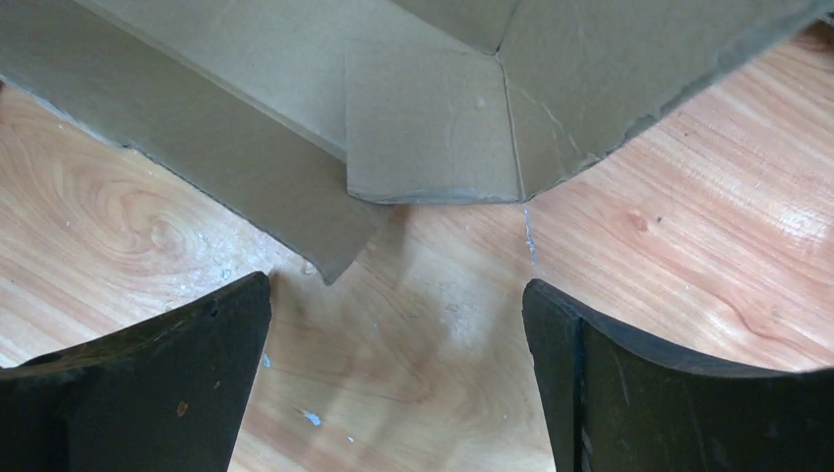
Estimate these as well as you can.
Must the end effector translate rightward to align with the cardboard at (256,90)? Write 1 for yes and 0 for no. 0
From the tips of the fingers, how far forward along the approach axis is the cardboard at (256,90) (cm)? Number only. 6.0
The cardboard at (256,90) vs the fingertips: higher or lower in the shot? higher
